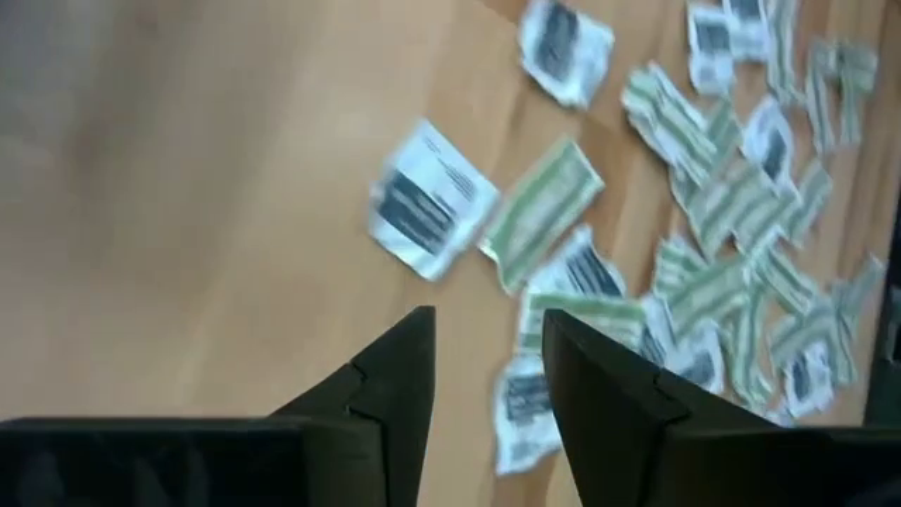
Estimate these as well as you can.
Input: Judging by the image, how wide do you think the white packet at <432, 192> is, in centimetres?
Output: 5 cm
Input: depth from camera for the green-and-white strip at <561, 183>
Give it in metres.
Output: 0.24 m
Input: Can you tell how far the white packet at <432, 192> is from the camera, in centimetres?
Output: 21 cm
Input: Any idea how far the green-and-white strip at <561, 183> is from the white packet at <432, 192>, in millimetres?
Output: 76 mm
